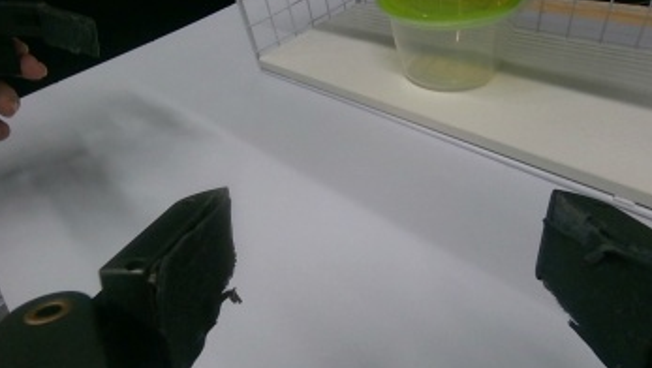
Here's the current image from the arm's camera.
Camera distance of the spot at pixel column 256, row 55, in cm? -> about 41.6 centimetres
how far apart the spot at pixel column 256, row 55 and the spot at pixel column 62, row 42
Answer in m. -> about 0.171 metres
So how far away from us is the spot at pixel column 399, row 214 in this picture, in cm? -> about 24.5 centimetres
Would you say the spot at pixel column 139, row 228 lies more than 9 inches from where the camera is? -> yes
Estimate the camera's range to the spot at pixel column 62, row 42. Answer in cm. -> about 28.9 centimetres
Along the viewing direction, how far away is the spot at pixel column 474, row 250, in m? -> about 0.216 metres
